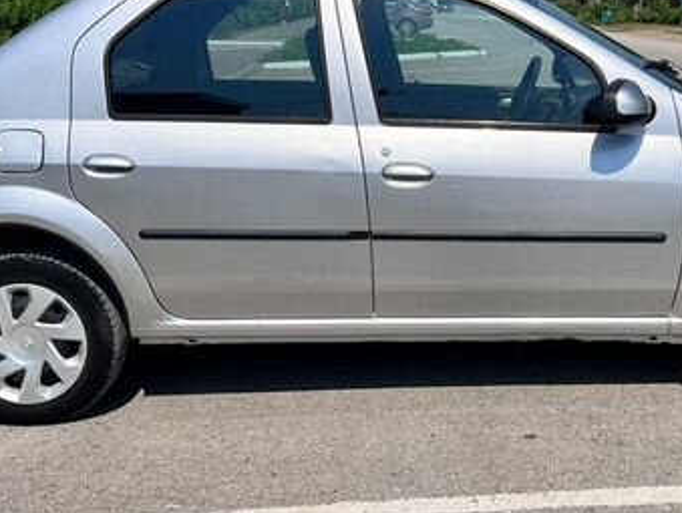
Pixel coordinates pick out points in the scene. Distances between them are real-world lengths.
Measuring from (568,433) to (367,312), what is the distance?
0.88 m

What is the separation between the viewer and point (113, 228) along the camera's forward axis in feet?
12.7

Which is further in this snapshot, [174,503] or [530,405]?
[530,405]

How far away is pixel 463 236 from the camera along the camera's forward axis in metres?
3.83

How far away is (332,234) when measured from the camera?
152 inches

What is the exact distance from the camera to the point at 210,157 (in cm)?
381

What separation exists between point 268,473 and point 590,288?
4.51 ft

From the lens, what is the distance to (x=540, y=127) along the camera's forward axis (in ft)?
12.5

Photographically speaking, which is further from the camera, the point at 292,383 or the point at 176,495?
the point at 292,383

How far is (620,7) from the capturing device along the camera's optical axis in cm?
6608

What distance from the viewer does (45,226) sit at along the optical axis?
3.86 metres

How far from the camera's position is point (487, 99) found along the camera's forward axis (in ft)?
13.1

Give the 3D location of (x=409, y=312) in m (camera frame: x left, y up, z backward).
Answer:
(-0.26, -0.21, -3.98)

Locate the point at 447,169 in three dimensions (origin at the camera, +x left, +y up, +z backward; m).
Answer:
(-0.39, 0.32, -3.77)

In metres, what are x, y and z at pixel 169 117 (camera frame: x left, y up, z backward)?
(0.64, 0.52, -3.87)

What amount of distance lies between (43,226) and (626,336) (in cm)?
225

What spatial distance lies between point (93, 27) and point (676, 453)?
2.67 meters

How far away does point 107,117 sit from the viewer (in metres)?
3.86

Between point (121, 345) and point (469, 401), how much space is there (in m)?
1.39

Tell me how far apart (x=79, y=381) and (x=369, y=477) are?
3.97 feet
